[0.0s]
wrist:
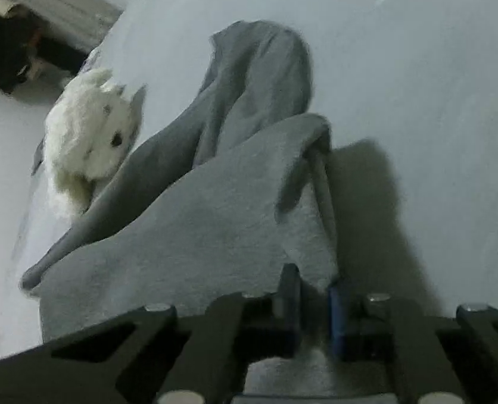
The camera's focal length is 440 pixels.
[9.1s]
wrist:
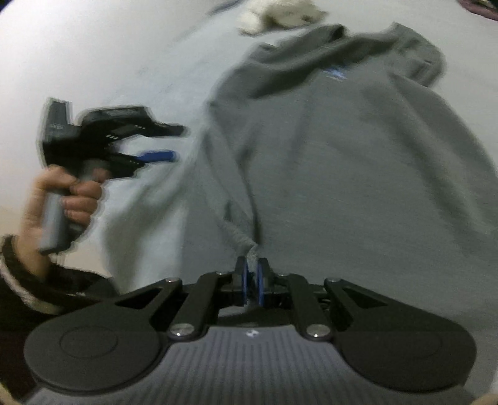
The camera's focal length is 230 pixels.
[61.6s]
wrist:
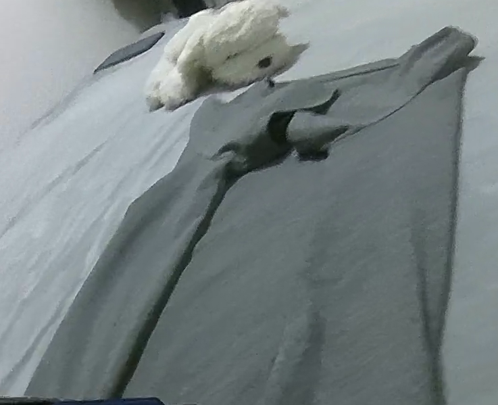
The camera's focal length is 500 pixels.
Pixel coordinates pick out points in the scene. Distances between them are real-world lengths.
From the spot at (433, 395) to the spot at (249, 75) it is 58.6 centimeters.
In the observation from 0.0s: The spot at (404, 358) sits 6.9 centimeters from the camera.
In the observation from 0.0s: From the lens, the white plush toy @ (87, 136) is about 56.4 centimeters away.
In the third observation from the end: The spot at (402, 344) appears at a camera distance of 7.4 centimeters.
